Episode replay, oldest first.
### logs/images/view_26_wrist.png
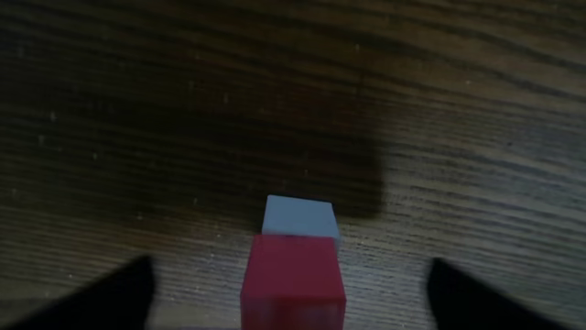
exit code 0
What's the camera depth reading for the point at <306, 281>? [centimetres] It's 8.3 centimetres away.
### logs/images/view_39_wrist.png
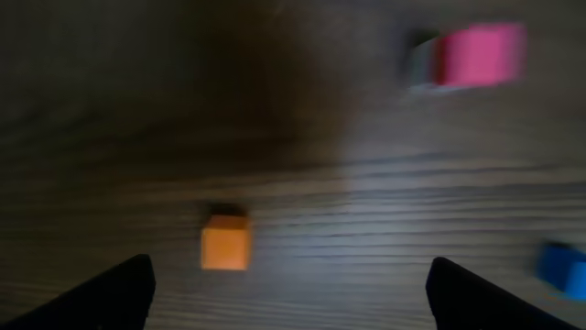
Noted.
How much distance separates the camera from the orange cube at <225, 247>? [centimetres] Approximately 16.7 centimetres.
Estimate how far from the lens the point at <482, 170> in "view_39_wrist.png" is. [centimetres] Close to 19.6 centimetres.
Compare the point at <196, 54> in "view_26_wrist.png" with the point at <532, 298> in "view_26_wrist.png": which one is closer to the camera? The point at <196, 54> in "view_26_wrist.png" is in front.
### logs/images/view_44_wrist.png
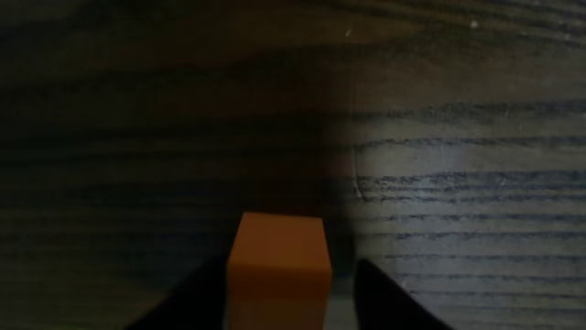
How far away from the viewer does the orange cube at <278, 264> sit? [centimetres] The depth is 7.6 centimetres.
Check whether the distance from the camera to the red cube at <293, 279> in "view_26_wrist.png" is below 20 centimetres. yes
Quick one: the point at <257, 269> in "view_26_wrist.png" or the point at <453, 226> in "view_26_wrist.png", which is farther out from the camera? That would be the point at <453, 226> in "view_26_wrist.png".
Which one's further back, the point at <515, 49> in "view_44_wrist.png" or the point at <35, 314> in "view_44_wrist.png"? It's the point at <35, 314> in "view_44_wrist.png".
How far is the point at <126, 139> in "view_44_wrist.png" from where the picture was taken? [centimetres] The depth is 8.9 centimetres.
